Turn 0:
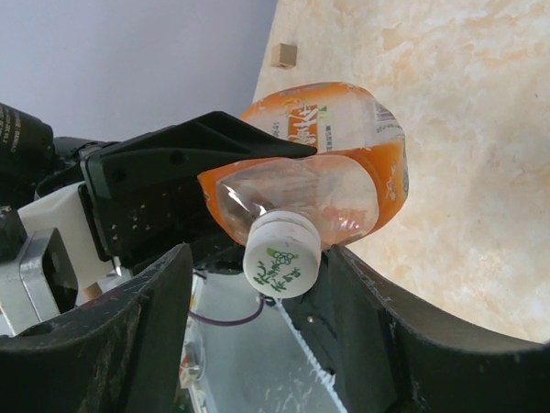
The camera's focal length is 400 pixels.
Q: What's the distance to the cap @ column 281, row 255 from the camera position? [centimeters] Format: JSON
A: {"estimate_cm": 14.9}
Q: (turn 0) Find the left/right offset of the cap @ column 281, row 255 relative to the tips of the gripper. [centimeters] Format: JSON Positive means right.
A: {"right_cm": 0.8}
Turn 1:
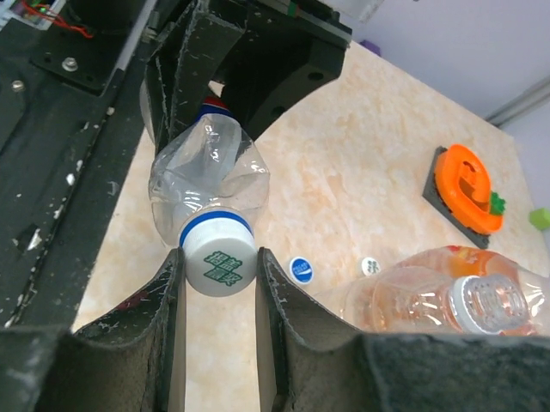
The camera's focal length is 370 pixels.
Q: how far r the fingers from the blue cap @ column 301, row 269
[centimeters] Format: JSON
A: {"estimate_cm": 24.0}
